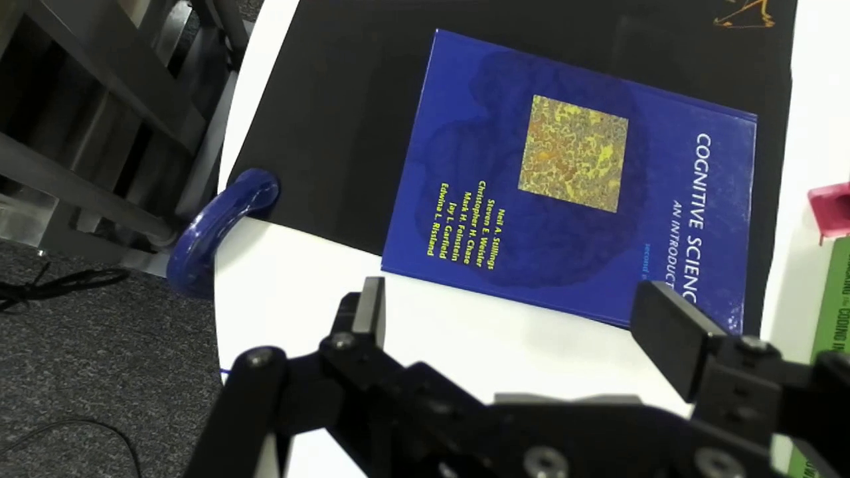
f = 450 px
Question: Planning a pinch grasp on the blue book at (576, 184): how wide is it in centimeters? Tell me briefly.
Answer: The real width of the blue book at (576, 184) is roughly 25.4 centimeters.

